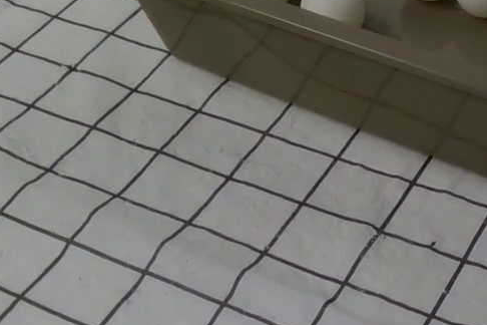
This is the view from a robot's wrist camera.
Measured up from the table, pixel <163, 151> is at 0.0 inches.
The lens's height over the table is 14.1 inches.
